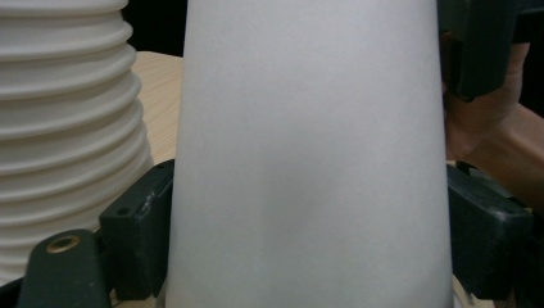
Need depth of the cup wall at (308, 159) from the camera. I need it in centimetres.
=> about 5.4cm
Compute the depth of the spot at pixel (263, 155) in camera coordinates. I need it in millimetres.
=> about 56mm
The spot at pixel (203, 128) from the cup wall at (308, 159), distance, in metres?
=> about 0.025m
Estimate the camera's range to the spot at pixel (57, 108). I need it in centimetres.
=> about 9.7cm
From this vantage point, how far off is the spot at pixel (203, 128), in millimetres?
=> about 62mm
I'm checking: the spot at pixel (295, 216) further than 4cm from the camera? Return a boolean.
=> true
